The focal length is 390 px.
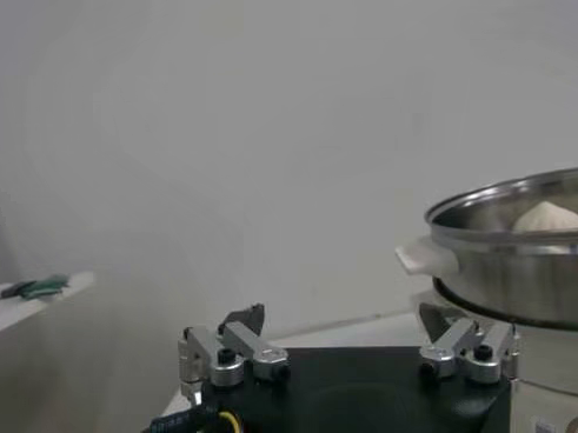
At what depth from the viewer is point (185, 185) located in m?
0.708

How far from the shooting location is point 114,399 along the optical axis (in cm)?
80.3

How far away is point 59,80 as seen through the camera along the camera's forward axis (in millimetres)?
704

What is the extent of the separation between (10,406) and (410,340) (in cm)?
82.1

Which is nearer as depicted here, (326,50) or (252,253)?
(326,50)

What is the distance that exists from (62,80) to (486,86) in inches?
28.48

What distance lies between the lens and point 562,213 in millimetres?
396

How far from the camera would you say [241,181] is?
2.277 feet

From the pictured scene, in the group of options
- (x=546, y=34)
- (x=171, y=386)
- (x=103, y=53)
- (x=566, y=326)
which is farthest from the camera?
(x=171, y=386)

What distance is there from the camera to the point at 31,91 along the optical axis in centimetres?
71.4

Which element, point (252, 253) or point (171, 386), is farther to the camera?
point (171, 386)

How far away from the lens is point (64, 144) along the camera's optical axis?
72.3 cm

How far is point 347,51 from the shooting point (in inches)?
24.99

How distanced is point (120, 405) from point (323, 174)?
61.8 cm

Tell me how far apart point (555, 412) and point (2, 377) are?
0.968 meters

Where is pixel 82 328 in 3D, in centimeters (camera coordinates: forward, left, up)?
(78.4, 39.9, -21.9)

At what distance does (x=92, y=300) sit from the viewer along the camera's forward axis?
2.530ft

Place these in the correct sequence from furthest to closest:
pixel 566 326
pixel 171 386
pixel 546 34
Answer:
pixel 171 386, pixel 546 34, pixel 566 326

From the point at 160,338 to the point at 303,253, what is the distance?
327 mm

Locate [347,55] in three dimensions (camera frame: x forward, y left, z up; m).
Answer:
(0.636, -0.099, 0.266)

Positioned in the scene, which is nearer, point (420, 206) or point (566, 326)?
point (566, 326)

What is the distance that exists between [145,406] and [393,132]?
2.357ft

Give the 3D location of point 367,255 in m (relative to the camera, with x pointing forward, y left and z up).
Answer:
(0.687, -0.143, -0.071)
